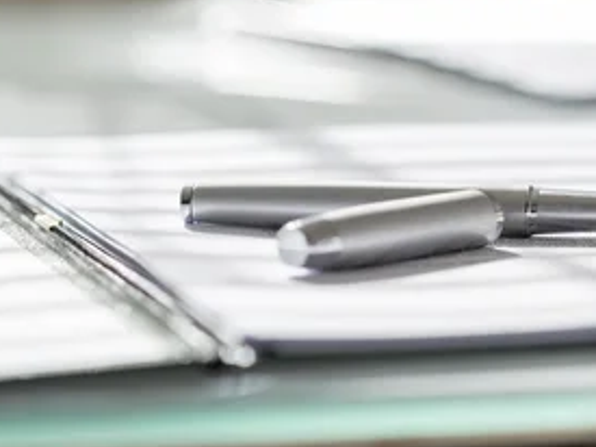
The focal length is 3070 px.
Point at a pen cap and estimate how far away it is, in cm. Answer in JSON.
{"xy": [391, 231], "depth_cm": 68.2}
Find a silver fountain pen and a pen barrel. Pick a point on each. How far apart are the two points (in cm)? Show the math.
Silver fountain pen: at (345, 196), depth ≈ 72.4 cm
Pen barrel: at (284, 202), depth ≈ 72.3 cm
Difference in the image plane ≈ 1.4 cm
Depth difference = 72.4 - 72.3 = 0.1 cm
Straight-line distance = sqrt(difference in the image plane^2 + depth difference^2) = sqrt(1.4^2 + 0.1^2) = 1.4 cm
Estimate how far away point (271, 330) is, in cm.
61.7
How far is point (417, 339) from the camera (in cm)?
61.8
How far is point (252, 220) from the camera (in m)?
0.72
